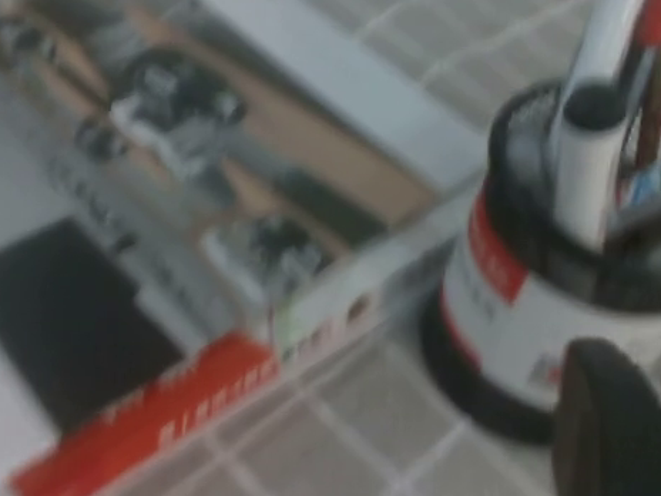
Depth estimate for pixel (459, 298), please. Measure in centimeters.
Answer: Around 32.1cm
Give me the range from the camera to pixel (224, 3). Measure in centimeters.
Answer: Around 44.6cm
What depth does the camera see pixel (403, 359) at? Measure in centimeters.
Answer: Around 34.8cm
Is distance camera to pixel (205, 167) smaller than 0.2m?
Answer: No
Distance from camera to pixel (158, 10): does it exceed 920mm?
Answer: No
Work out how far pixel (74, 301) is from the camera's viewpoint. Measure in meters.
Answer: Around 0.313m
